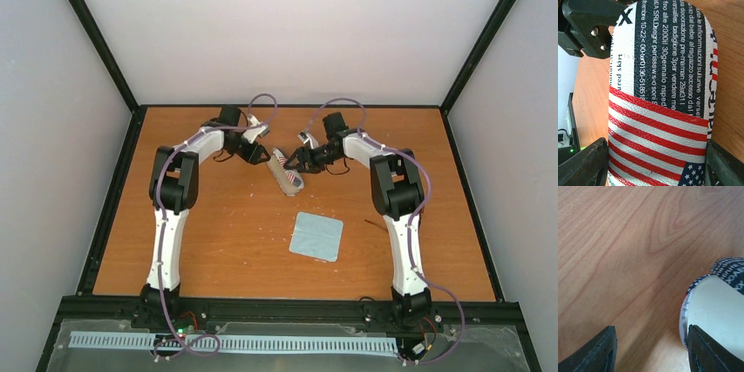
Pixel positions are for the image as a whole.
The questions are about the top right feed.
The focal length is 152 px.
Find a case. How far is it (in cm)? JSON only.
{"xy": [658, 108], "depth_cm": 7.7}
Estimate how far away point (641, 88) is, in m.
0.077
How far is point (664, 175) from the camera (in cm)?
8.0
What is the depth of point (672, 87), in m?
0.076
